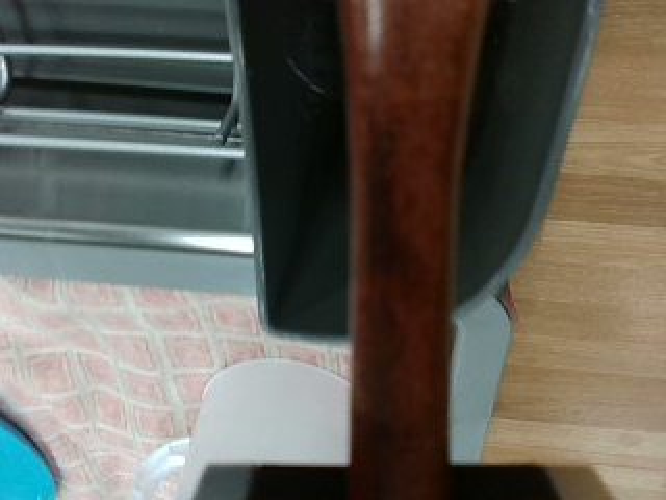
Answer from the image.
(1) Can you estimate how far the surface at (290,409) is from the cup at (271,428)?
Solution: 10 mm.
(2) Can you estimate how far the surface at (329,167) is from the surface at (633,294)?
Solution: 217 mm.
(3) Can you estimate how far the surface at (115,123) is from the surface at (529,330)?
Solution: 242 mm.
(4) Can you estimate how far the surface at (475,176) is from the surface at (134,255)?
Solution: 99 mm.
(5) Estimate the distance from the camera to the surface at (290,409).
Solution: 230 mm.
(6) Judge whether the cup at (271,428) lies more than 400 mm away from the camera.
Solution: Nope.
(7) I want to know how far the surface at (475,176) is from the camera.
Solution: 152 mm.
